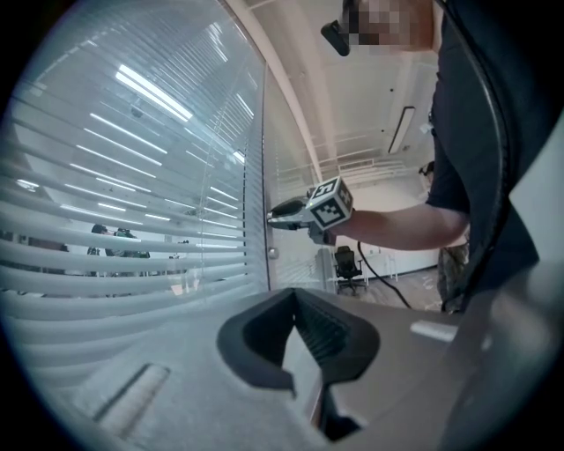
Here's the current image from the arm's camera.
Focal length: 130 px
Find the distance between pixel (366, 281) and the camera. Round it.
Approximately 2.8 m
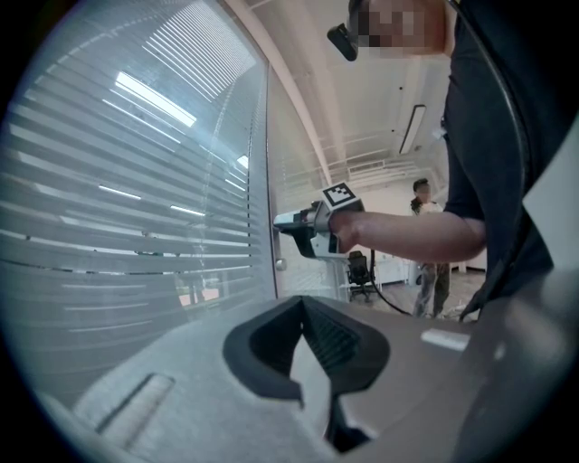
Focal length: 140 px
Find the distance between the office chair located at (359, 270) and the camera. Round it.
Approximately 2.7 m
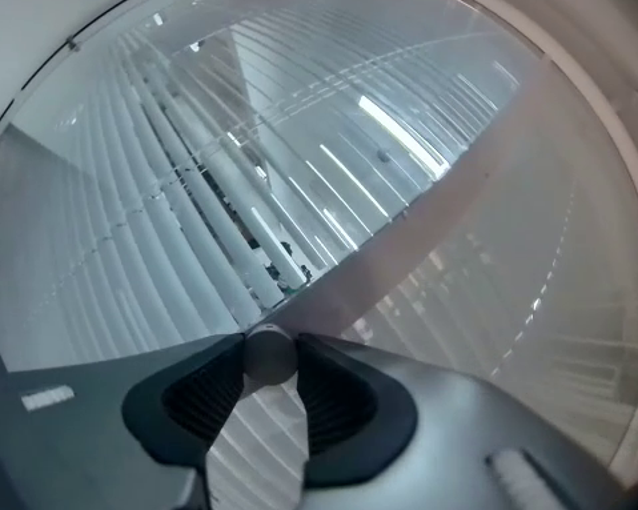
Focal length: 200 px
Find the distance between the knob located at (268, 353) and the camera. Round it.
Approximately 0.1 m
